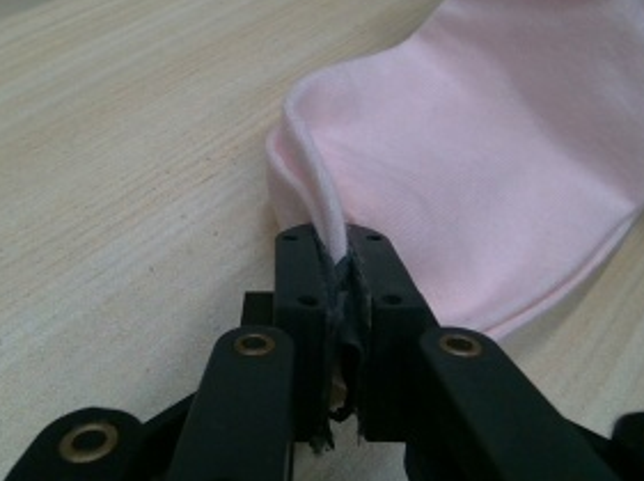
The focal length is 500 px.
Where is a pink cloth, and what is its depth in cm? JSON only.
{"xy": [491, 140], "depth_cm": 13.9}
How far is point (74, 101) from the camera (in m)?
0.139
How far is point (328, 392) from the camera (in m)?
0.077
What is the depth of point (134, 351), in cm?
10.4
